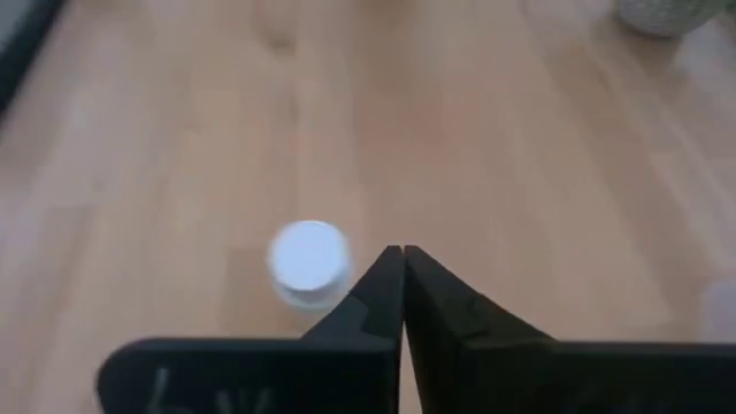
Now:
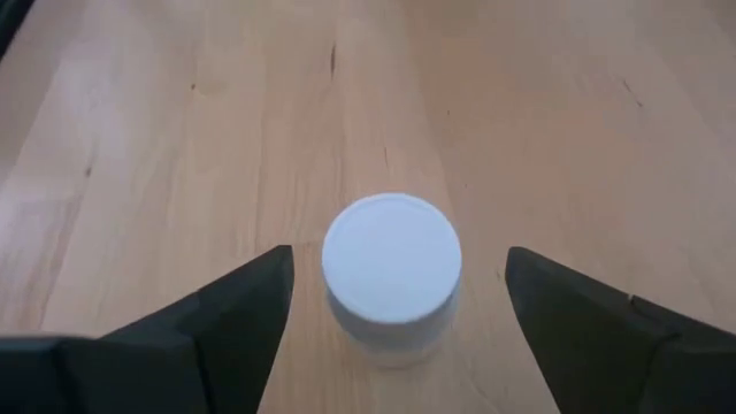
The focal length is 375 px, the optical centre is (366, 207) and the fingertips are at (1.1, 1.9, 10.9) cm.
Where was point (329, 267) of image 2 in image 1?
[275, 260]
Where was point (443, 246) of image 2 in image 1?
[331, 253]
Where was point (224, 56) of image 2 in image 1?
[207, 101]
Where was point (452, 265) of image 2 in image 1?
[336, 262]
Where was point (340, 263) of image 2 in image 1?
[283, 259]
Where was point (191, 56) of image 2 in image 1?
[179, 99]
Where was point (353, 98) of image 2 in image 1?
[306, 140]
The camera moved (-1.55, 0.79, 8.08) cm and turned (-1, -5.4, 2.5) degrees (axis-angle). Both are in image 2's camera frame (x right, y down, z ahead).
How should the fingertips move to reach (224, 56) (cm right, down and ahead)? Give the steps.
Same point in image 1: (207, 101)
Lens distortion: small
With the camera's turn undone = (207, 101) rotated by (1, 5.4, -2.5) degrees = (242, 104)
Parallax in y = 104 - 56 = 48 px
Pixels from centre = 104 - 207 = -103 px
Depth = (focal length × move down - pixels from centre × move ahead) / parallax = (375 × 0.79 - (-103) × 8.08) / 48 = (296.25 - (-832.24)) / 48 = 1128.49 / 48 = 23.5 cm
Right of the camera ≈ -9.0 cm
Down from the camera ≈ -9.6 cm
Offset = (right, down, depth) - fingertips = (-9.0, -9.6, 23.5) - (1.1, 1.9, 10.9) = (-10.1, -11.5, 12.6) cm
Is that point where the fingertips would close? no
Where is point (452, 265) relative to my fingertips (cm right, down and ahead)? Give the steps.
Same point in image 1: (336, 262)
Lens distortion: small
With the camera's turn undone = (336, 262) rotated by (1, 5.4, -2.5) degrees = (374, 256)
Parallax in x = 374 - 452 = -78 px
Pixels from centre = 374 - 366 = 8 px
Depth = (focal length × move right - pixels from centre × move ahead) / parallax = (375 × (-1.55) - 8 × 8.08) / (-78) = (-581.25 - 64.64) / (-78) = -645.89 / (-78) = 8.3 cm
Right of the camera = (x - centre x) × depth / focal length = (452 - 366) × 8.3 / 375 = 1.9 cm
Down from the camera = (y - centre y) × depth / focal length = (265 - 207) × 8.3 / 375 = 1.3 cm
Offset = (right, down, depth) - fingertips = (1.9, 1.3, 8.3) - (1.1, 1.9, 10.9) = (0.8, -0.6, -2.6) cm
Is that point where the fingertips would close? maybe
